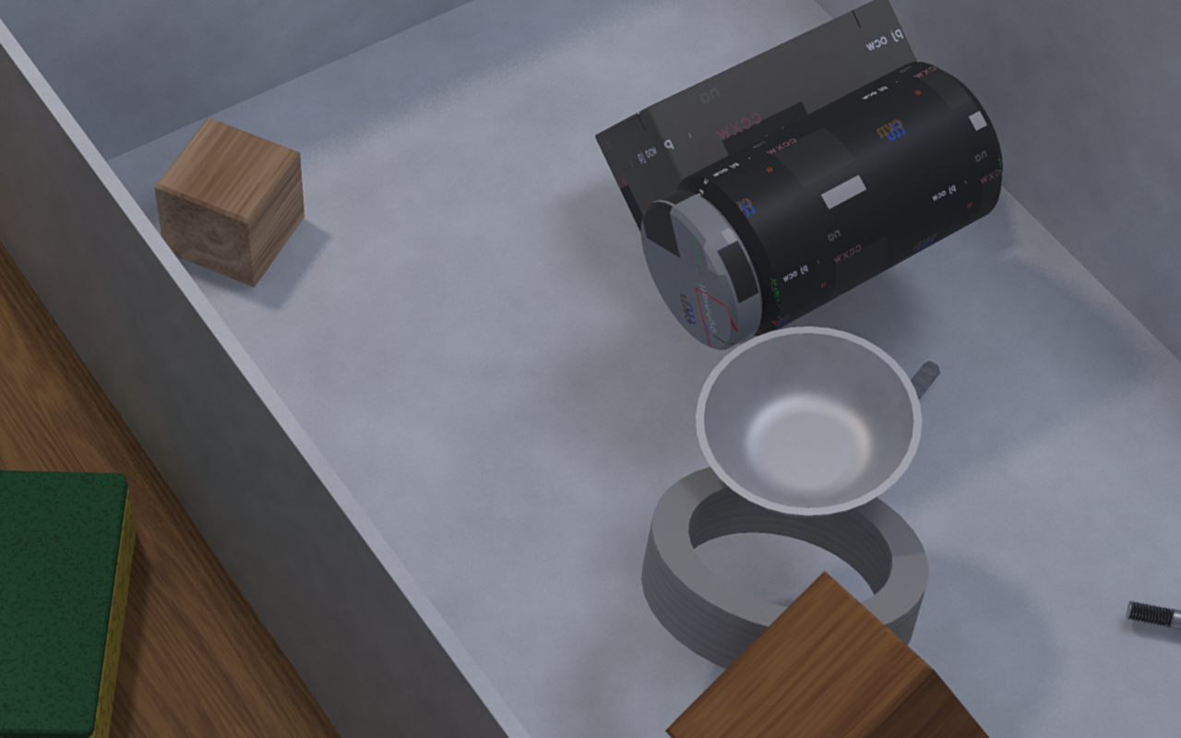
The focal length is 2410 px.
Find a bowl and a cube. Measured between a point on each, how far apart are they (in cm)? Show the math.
Bowl: pixel (808, 422), depth ~ 92.3 cm
Cube: pixel (231, 201), depth ~ 100.9 cm
Gap in the image plane ~ 25.1 cm
Depth gap = 100.9 - 92.3 = 8.6 cm
Distance = sqrt(gap in the image plane**2 + depth gap**2) = sqrt(25.1**2 + 8.6**2) = 26.5 cm
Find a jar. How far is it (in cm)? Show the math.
Pixel: (822, 205)
Edges: (659, 290), (990, 120)
Span in pixels = sqrt((990 - 659)**2 + (290 - 120)**2) = 372 px
True span ~ 14.8 cm
Distance from the camera = focal length * true span / span in pixels = 2410 * 14.8 / 372 = 95.9 cm
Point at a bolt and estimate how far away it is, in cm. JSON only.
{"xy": [1153, 614], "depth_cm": 94.8}
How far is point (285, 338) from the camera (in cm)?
102.3
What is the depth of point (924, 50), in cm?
110.1
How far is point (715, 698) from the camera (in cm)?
80.1
